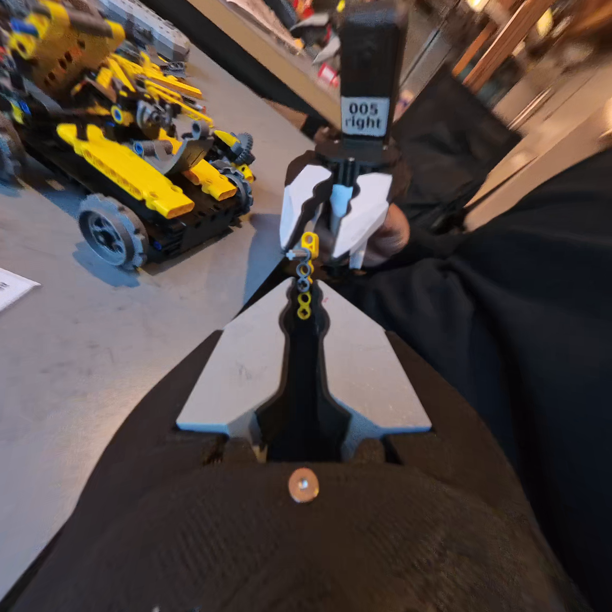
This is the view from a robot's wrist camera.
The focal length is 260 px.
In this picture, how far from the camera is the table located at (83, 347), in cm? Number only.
11.9
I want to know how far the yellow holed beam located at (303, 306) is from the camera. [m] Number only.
0.144
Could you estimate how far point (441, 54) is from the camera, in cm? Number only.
480.5
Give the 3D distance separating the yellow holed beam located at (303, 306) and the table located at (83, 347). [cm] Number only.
10.7
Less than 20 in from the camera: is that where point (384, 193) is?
Yep.
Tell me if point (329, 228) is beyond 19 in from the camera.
Nope.
